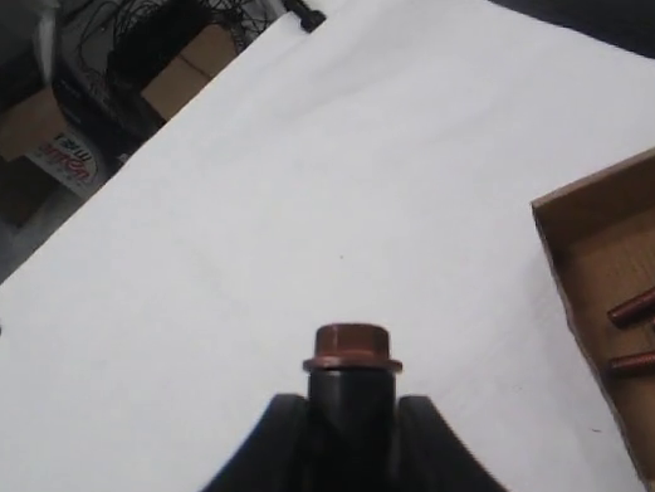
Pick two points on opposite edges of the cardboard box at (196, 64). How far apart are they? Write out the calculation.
Real span ≈ 31.3 cm
Endpoints: (153, 106), (229, 34)
Span in the image = √((229 - 153)² + (106 - 34)²) = 105 px
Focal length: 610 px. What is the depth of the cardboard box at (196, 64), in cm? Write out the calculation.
Distance = focal length · real span / span in the image = 610 · 31.3 / 105 = 181.8 cm
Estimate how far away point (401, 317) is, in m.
0.373
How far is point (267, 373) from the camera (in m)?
0.398
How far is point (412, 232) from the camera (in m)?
0.401
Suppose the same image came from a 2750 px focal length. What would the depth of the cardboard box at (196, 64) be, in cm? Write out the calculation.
Distance = focal length · real span / span in the image = 2750 · 31.3 / 105 = 819.8 cm
